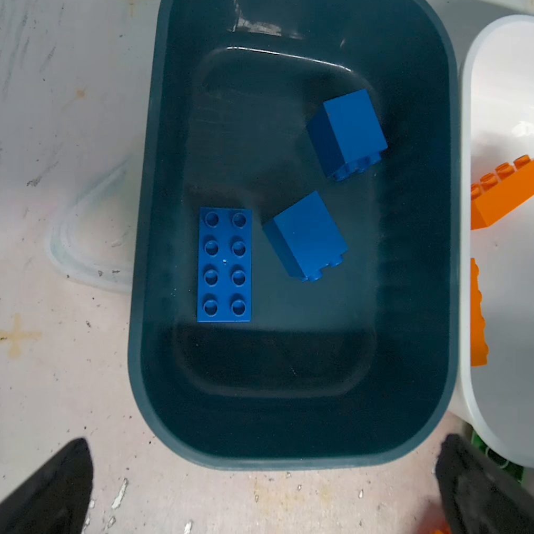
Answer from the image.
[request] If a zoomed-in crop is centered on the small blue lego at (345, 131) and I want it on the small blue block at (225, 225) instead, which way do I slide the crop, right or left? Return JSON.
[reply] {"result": "left"}
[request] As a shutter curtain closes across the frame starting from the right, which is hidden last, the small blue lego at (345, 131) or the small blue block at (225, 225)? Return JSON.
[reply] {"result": "the small blue block"}
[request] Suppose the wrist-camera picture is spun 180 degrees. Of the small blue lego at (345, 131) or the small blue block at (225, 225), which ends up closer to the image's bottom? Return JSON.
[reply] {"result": "the small blue lego"}
